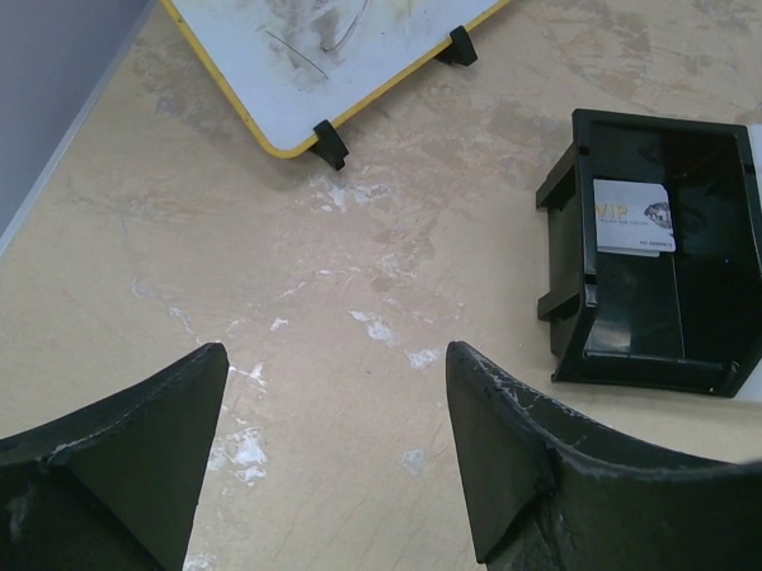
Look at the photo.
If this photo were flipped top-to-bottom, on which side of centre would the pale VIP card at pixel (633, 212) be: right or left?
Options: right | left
right
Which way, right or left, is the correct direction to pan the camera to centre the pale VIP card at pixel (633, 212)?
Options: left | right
right
